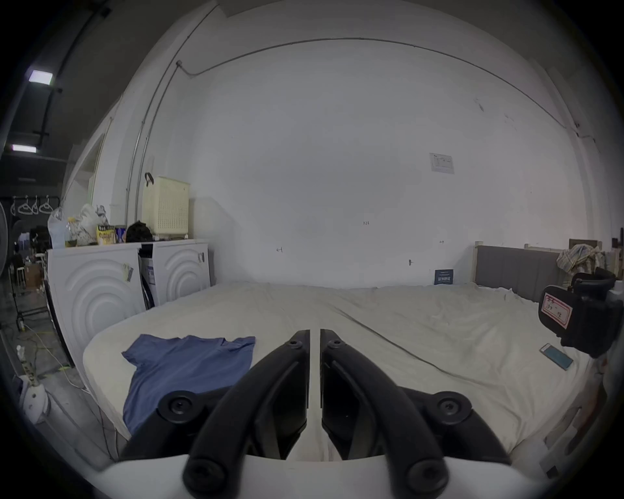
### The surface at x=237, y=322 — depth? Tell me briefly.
About 0.68 m.

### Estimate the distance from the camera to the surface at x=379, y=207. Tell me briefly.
1.26 m.

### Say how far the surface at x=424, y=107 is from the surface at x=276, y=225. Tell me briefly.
That's roughly 1.70 m.

